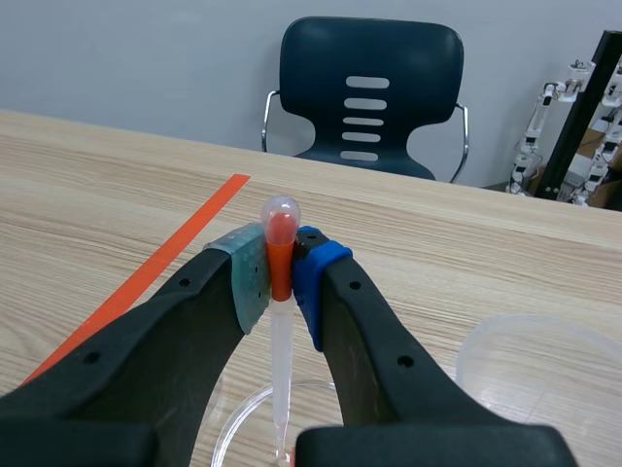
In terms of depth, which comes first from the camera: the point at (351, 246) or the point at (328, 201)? point at (351, 246)
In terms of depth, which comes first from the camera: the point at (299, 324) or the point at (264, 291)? point at (264, 291)
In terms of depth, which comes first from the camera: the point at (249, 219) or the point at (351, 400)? point at (351, 400)
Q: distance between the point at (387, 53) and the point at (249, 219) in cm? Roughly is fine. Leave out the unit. 73
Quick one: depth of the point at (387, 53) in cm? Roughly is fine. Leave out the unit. 90
